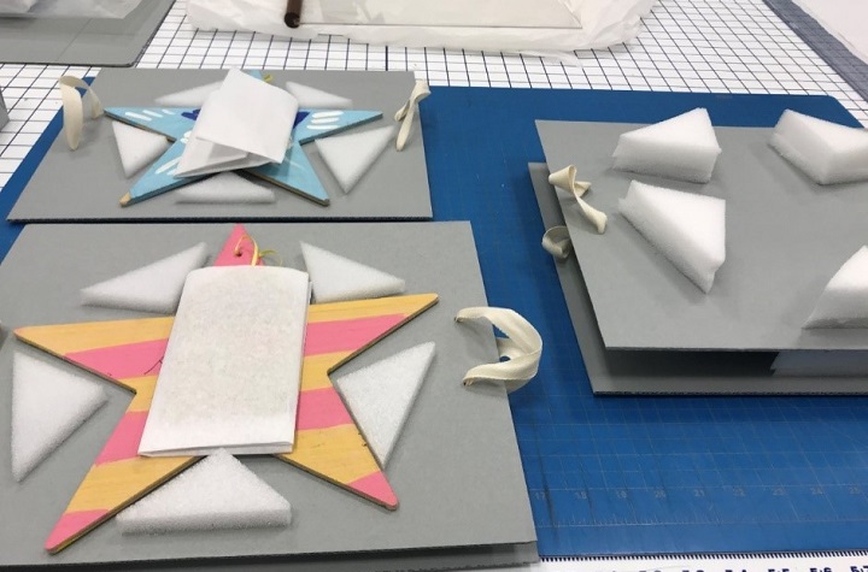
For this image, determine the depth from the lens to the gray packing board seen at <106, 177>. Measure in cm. 88.6
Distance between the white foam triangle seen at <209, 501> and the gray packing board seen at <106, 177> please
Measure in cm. 40.6
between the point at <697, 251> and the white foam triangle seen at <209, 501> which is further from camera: point at <697, 251>
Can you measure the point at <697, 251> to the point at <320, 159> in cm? 38.3
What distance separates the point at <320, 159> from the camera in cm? 92.3
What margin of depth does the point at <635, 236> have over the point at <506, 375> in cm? 11.4
